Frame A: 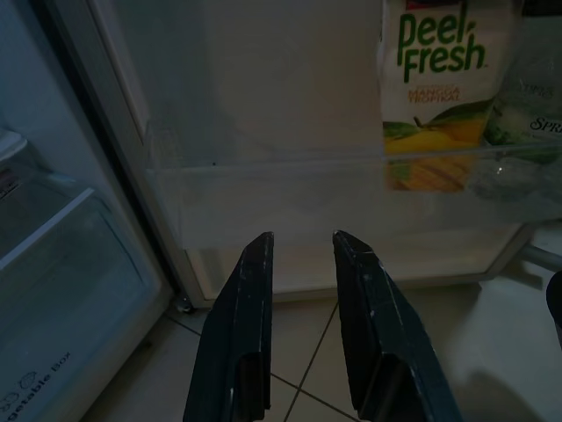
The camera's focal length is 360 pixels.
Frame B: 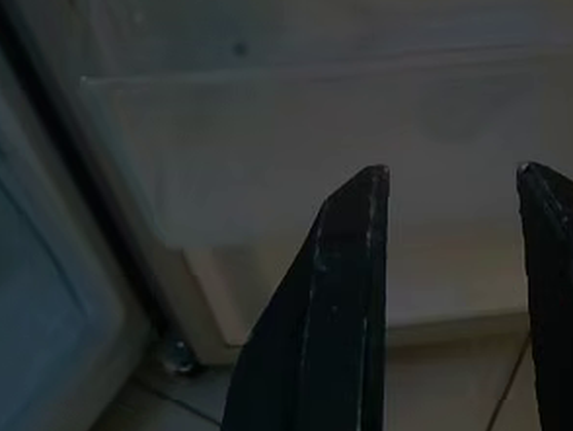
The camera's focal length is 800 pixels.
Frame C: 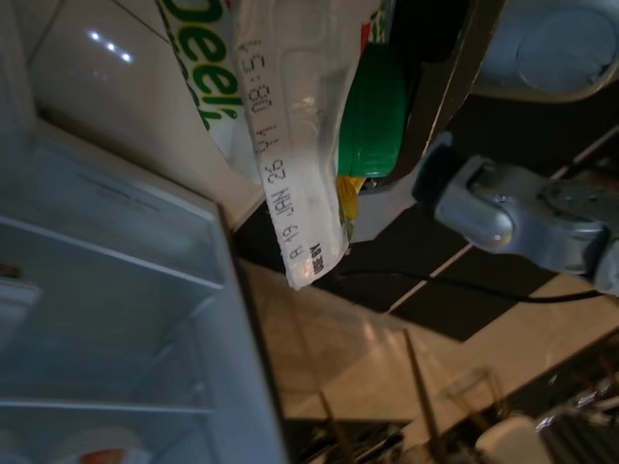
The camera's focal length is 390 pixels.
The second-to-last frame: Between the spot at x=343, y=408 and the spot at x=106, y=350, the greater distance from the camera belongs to the spot at x=106, y=350.
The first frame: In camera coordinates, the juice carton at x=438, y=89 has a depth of 248 mm.
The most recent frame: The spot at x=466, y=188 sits 352 mm from the camera.
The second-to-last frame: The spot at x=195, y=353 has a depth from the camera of 606 mm.
